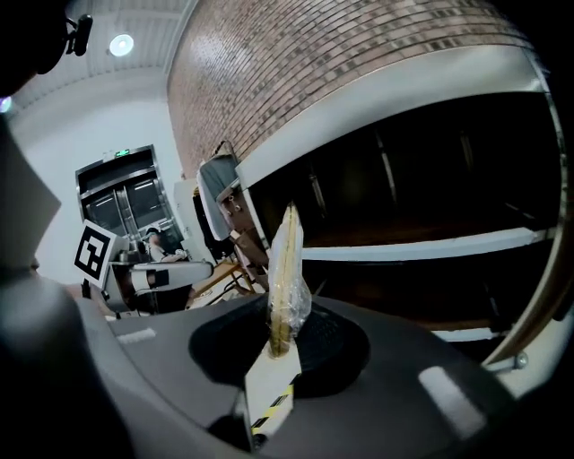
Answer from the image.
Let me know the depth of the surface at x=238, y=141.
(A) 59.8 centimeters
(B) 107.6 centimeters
B
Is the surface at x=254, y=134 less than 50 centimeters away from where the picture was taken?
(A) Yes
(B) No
B
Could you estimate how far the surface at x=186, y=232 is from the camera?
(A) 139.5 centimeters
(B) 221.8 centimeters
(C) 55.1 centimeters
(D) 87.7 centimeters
B
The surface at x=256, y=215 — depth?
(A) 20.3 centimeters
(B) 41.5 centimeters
B
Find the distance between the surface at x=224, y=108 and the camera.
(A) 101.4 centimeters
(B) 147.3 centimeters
A
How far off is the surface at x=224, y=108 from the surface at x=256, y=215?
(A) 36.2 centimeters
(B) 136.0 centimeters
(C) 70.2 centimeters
B
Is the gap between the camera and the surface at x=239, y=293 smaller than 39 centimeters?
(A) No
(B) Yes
A
